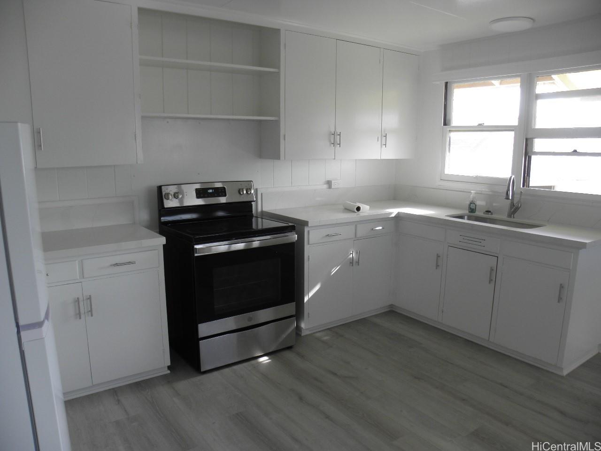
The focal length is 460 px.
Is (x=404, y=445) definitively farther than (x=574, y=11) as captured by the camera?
No

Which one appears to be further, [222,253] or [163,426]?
[222,253]

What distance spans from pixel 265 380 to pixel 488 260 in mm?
1696

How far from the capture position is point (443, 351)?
3.20 metres

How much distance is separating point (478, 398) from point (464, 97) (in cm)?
249

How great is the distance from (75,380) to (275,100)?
87.3 inches

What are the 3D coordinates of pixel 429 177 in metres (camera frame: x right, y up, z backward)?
(1.18, 0.44, -4.21)

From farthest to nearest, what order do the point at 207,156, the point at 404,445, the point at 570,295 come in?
the point at 207,156
the point at 570,295
the point at 404,445

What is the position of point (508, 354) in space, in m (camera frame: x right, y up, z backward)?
(1.42, -0.88, -3.13)

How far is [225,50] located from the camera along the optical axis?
129 inches

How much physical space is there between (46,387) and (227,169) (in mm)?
2318

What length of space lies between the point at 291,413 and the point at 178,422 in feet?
1.93

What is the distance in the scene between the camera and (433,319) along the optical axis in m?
3.61

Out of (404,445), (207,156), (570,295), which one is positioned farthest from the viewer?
(207,156)

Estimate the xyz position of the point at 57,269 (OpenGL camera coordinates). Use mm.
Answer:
(-1263, -229, -2395)

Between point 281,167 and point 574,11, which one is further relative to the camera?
point 281,167

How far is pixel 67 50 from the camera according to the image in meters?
2.51

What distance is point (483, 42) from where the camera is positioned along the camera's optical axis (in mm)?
3674

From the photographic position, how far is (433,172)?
4172 millimetres

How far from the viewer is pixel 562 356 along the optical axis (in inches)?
111

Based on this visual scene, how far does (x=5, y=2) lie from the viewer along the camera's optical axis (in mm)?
2326

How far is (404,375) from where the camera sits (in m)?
2.88

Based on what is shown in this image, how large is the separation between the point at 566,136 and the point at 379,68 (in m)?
1.51
